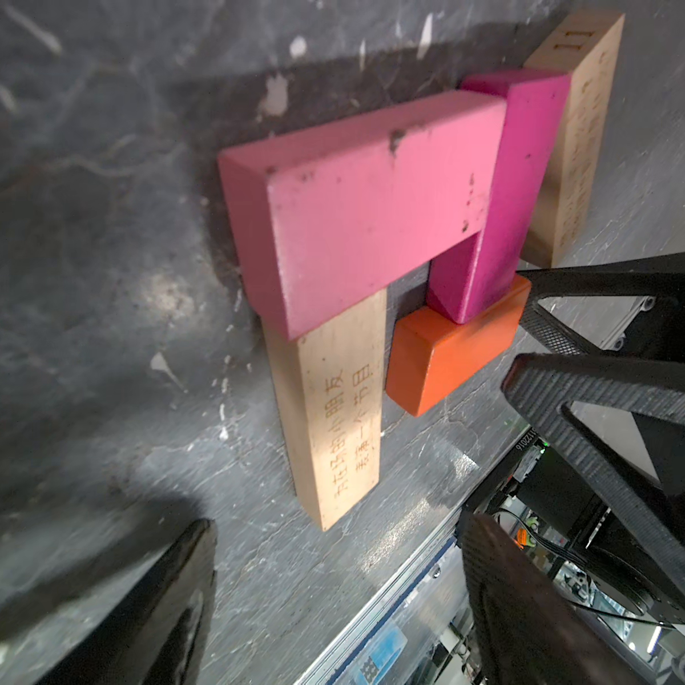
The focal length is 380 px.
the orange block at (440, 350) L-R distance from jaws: right 0.029 m
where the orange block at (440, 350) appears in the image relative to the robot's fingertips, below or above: above
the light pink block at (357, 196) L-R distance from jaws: right 0.002 m
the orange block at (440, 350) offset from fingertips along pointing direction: 0.036 m
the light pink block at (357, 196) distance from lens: 0.064 m
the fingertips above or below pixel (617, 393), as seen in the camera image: below
